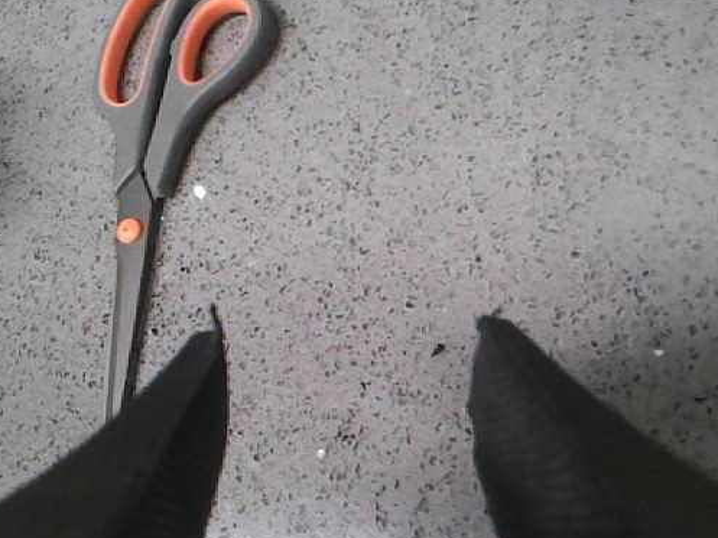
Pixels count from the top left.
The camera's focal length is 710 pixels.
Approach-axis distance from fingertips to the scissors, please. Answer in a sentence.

In the pointing direction, the distance still to close between the jaws and the scissors is 17.9 cm.

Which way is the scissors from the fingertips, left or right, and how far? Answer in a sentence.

The left/right gap between the gripper fingers and the scissors measures 7.7 cm to the left.

